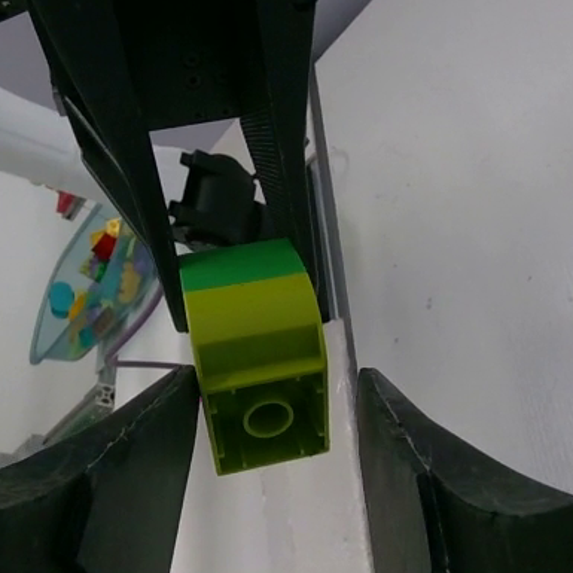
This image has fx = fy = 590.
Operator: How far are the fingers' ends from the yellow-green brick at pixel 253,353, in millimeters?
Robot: It measures 14 mm.
